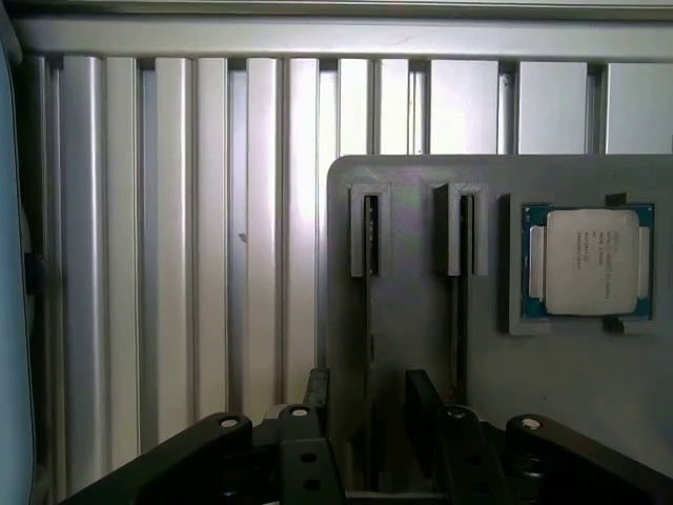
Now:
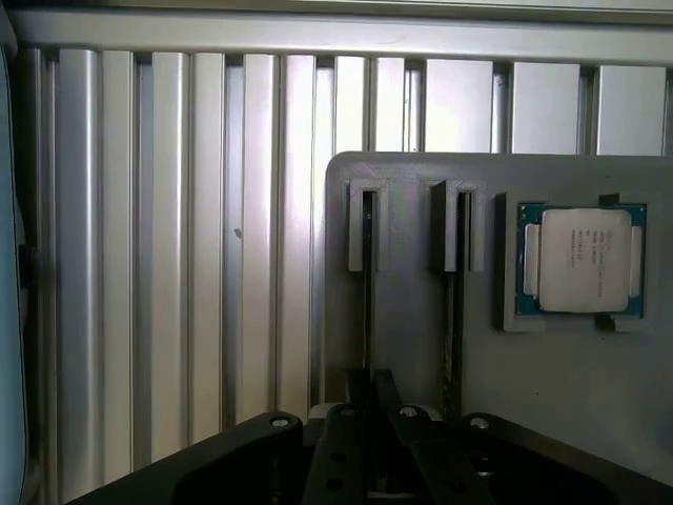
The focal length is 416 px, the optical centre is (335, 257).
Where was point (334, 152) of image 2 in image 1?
[338, 154]
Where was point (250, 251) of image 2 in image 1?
[255, 255]
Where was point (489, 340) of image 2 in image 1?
[494, 343]
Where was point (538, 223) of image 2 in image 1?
[543, 225]
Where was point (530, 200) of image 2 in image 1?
[534, 201]
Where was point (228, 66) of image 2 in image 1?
[231, 71]
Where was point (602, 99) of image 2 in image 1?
[609, 97]
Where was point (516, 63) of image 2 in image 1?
[522, 62]
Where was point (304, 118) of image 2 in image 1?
[307, 121]
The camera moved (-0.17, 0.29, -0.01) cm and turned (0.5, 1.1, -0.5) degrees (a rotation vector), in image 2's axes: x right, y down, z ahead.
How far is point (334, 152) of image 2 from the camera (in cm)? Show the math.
Match in image 1: (338, 154)
Lens distortion: small
Without the rotation = (338, 154) rotated by (-0.5, -1.1, 0.5) degrees = (331, 158)
Parallax in y = 158 − 152 = 6 px, too small to triangulate
Depth by eye ≈ 18.4 cm
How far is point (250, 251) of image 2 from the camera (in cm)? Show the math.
Match in image 1: (255, 255)
Lens distortion: small
Without the rotation = (255, 255) rotated by (-0.5, -1.1, 0.5) degrees = (247, 258)
Parallax in y = 258 − 251 = 7 px, too small to triangulate
Depth by eye ≈ 18.6 cm
